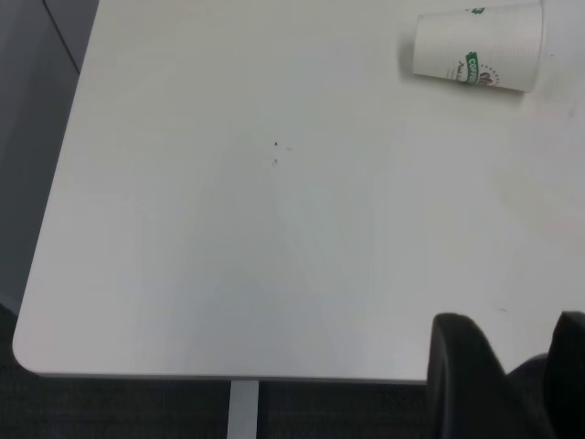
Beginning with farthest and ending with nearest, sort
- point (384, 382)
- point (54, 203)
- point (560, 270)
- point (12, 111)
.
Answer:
1. point (12, 111)
2. point (54, 203)
3. point (560, 270)
4. point (384, 382)

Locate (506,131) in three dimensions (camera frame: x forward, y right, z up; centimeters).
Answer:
(57.1, 21.1, 9.6)

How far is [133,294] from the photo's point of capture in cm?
49.2

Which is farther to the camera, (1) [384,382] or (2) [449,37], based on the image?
(2) [449,37]

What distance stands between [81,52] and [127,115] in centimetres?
53.4

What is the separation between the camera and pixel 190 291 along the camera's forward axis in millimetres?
493

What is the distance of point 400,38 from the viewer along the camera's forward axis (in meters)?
0.630

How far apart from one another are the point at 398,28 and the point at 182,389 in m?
0.952

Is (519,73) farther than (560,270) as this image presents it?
Yes

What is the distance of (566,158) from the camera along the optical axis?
1.823 ft

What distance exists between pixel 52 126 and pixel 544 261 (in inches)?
32.34

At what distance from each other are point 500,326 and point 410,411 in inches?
33.34

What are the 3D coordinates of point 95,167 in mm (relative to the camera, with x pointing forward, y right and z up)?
(555, -200, 58)

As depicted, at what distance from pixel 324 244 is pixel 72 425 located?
39.23 inches

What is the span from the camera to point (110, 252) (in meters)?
0.511

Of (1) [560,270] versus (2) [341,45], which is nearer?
(1) [560,270]

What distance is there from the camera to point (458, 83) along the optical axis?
0.600 meters

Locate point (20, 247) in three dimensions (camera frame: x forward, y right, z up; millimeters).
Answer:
(933, -459, -35)

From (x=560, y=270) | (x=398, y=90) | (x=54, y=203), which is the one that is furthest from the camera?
(x=398, y=90)

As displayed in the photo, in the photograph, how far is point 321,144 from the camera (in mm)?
566

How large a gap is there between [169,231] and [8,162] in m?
0.489

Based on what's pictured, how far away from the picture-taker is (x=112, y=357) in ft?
1.527

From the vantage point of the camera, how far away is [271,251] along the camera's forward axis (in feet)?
1.675
